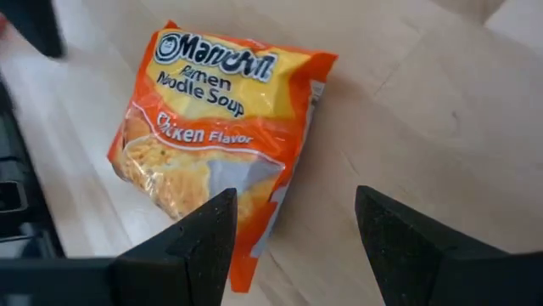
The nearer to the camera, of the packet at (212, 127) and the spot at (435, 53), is the spot at (435, 53).
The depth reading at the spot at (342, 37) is one hundred forty millimetres.
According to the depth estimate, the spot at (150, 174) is one hundred fifty-one millimetres from the camera.
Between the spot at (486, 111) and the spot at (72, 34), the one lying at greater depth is the spot at (72, 34).
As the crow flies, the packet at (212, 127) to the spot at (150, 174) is forty-five millimetres.
